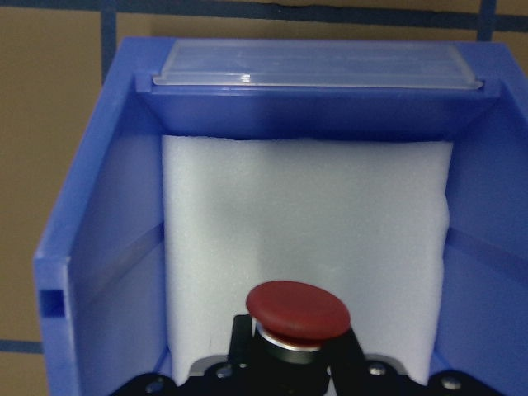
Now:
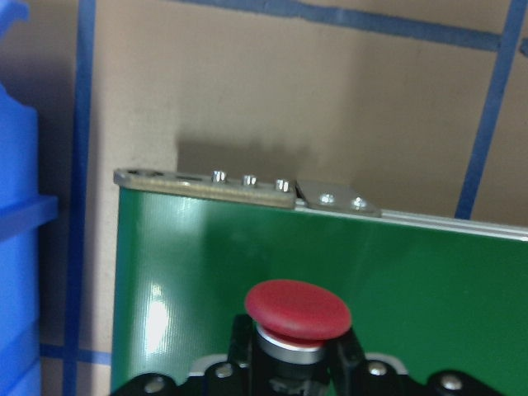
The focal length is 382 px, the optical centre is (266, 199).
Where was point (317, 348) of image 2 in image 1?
moved
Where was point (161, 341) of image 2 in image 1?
out of view
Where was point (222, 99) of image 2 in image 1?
out of view
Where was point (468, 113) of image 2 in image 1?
out of view
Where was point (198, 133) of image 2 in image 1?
out of view
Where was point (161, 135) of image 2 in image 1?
out of view
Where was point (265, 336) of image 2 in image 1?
moved
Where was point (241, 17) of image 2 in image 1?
out of view
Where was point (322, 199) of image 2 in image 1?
out of view
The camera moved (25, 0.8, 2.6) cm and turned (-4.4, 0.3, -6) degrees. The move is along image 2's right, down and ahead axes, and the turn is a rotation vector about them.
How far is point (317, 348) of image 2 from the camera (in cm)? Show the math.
Match in image 1: it moved, so can't triangulate
Depth: about 13.4 cm
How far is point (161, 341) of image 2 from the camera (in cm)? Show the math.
Match in image 1: out of view, so can't triangulate
Depth: about 18.4 cm
